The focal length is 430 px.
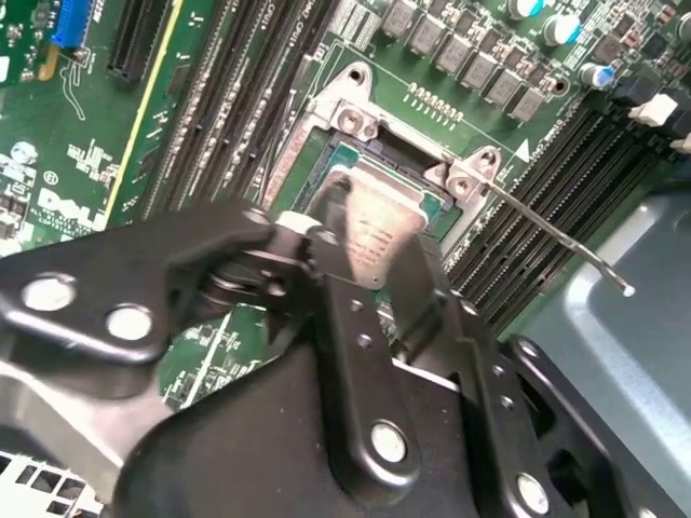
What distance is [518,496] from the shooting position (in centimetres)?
6.4

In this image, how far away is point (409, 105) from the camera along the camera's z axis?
0.147 meters

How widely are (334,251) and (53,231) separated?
0.129m

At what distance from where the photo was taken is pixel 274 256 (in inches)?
4.16

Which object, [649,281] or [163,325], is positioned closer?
[163,325]

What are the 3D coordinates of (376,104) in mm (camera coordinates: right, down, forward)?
(11, -53, 147)

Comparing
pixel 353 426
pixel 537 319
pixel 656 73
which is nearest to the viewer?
pixel 353 426

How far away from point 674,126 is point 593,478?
112 mm

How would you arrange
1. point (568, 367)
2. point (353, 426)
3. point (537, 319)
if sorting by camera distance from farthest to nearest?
1. point (537, 319)
2. point (568, 367)
3. point (353, 426)

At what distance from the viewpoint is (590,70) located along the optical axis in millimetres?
138

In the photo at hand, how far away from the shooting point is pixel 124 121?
0.150 m

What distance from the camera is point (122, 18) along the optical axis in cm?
12.7

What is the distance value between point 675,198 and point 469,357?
12.1cm

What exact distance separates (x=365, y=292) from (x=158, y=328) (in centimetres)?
4.5

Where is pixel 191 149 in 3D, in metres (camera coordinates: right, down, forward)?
(-0.055, -0.038, 0.152)

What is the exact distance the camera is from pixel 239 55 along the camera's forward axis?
0.455 ft

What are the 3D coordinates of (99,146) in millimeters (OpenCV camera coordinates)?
(-89, -40, 154)

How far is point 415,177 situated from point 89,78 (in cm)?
11.8

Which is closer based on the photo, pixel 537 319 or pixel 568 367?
pixel 568 367

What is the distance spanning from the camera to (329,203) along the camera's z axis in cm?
13.9

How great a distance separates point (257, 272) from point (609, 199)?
0.136m

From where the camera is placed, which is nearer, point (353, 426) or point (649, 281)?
point (353, 426)

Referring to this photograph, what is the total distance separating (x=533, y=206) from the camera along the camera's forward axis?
0.536 feet
